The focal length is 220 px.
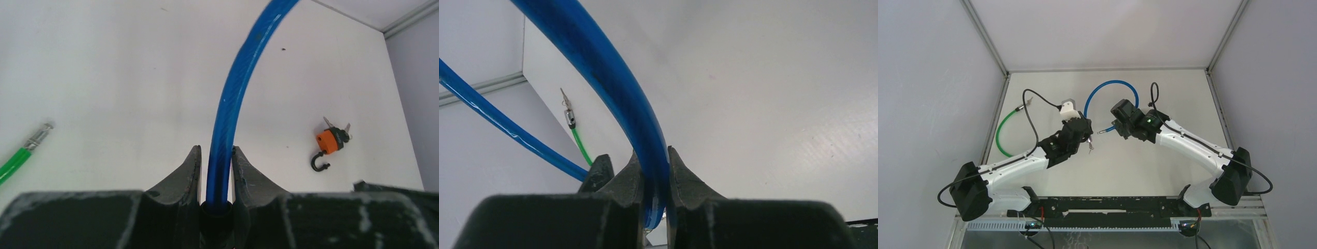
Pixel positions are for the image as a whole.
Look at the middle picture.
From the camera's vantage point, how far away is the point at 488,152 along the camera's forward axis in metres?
0.64

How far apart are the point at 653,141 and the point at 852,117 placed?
0.837 ft

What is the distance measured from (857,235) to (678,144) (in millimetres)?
276

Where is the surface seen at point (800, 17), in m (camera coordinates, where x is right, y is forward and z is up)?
(0.142, 0.224, 0.109)

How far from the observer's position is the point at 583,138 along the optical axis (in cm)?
66.2

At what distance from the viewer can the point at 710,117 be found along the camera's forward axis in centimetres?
34.7

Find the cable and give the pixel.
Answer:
(609, 77)

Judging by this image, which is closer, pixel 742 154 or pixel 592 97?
pixel 742 154

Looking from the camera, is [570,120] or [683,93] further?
[570,120]

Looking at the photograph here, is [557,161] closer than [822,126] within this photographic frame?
Yes

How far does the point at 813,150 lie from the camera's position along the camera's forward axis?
27.2 cm

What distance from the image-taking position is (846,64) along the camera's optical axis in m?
0.22

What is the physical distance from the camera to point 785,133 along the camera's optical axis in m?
0.28

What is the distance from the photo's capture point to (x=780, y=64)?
0.834ft

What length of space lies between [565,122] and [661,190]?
666mm

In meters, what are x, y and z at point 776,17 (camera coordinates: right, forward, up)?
(0.124, 0.236, 0.115)

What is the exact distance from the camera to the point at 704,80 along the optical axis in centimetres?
32.5

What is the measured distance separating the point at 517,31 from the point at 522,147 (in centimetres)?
34.2
